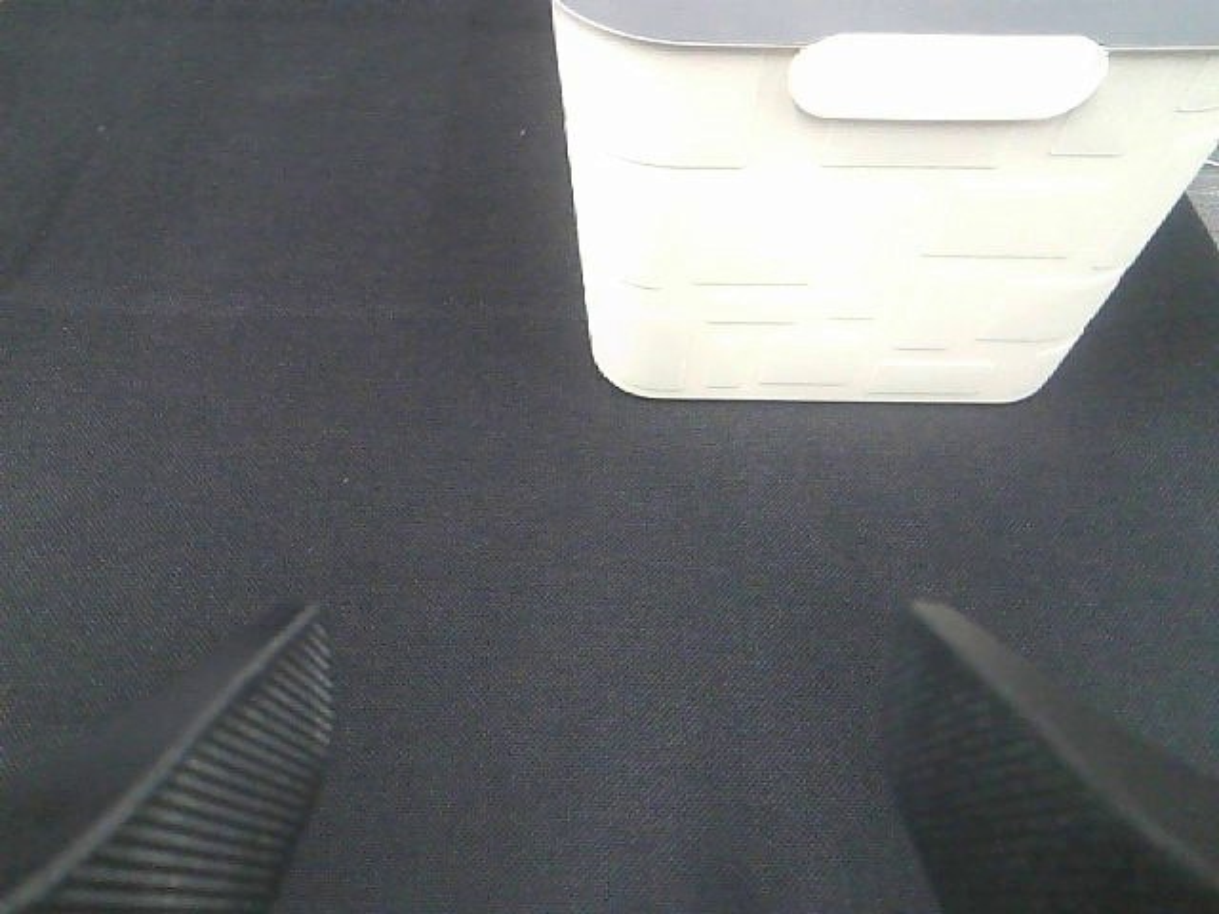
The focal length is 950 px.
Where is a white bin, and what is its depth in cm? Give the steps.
Location: (840, 248)
Opposite edges: (574, 201), (1176, 201)
Size in the image = 1176 − 574 = 602 px
Physical size ≈ 20.1 cm
Depth = focal length × physical size ÷ size in the image = 950 × 20.1 ÷ 602 = 31.7 cm
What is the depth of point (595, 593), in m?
0.359
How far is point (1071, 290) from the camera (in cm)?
35.3
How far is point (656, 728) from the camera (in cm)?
32.8
